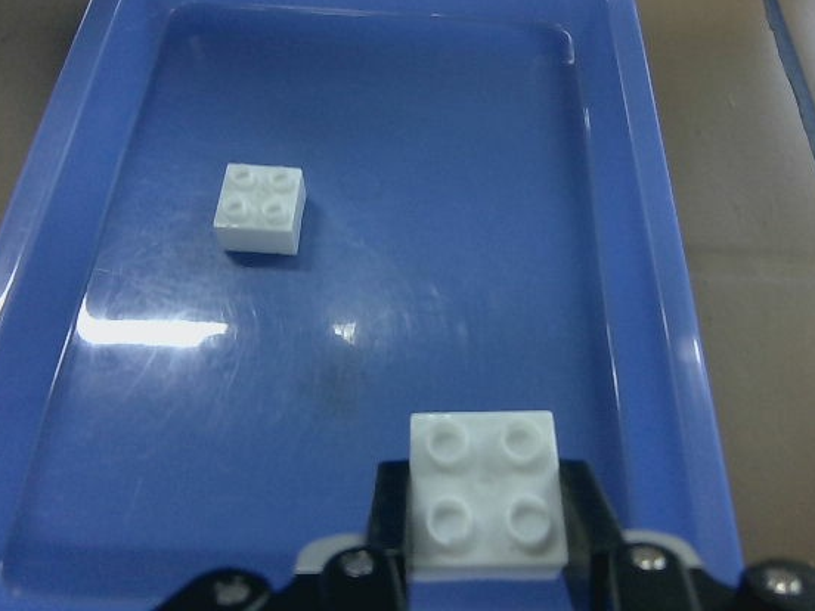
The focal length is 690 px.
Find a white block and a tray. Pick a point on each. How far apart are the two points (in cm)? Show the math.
White block: pixel (486, 514), depth ≈ 13.9 cm
Tray: pixel (185, 408), depth ≈ 25.6 cm
Difference in the image plane ≈ 10.3 cm
Depth difference = 25.6 - 13.9 = 11.7 cm
Straight-line distance = √(difference in the image plane² + depth difference²) = √(10.3² + 11.7²) = 15.6 cm
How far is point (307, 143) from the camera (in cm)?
32.3
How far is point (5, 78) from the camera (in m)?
0.332
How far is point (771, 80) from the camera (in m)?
0.367
